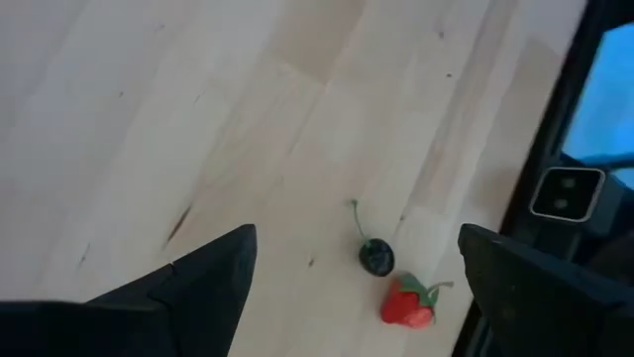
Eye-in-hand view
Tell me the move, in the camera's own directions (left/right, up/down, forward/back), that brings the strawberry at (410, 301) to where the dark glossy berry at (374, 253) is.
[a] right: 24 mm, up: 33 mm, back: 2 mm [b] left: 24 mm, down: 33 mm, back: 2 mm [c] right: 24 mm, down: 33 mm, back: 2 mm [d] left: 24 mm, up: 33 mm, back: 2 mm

d

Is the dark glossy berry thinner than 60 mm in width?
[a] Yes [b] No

a

